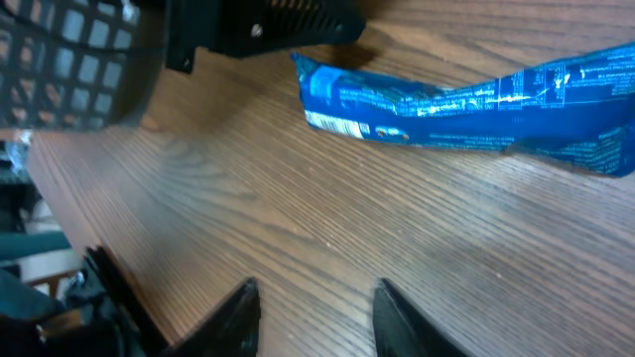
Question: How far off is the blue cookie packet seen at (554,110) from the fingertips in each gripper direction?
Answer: To get to the blue cookie packet seen at (554,110): 10 cm right, 4 cm up and 6 cm forward.

